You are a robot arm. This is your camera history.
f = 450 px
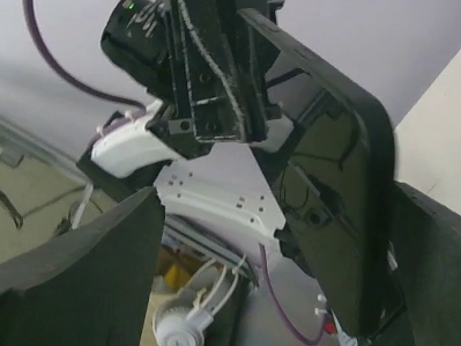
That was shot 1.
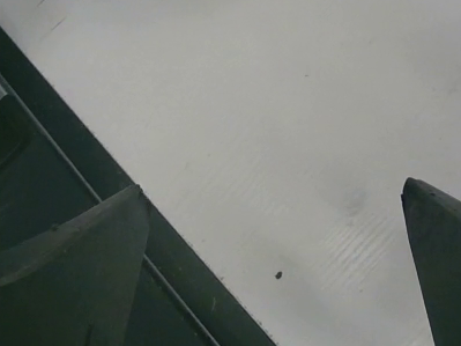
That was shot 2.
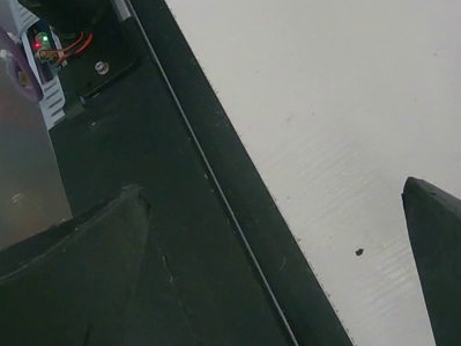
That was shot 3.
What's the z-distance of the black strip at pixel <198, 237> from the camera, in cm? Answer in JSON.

{"result_cm": 36.8}

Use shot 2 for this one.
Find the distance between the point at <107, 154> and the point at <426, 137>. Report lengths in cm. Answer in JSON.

{"result_cm": 27.8}

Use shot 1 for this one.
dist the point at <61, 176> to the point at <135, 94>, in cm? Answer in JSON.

{"result_cm": 21.3}

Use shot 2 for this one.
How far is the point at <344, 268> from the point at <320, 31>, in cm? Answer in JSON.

{"result_cm": 19.9}

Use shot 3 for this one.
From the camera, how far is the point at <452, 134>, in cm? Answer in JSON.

{"result_cm": 31.2}

